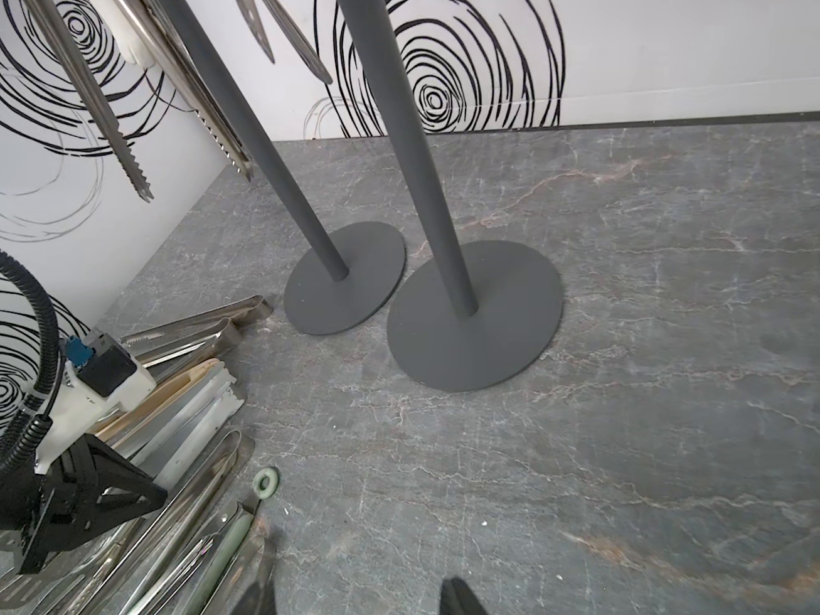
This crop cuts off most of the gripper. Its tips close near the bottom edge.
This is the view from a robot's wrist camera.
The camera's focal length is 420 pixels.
finger-to-dark pole at x=365, y=34 gap:
211 millimetres
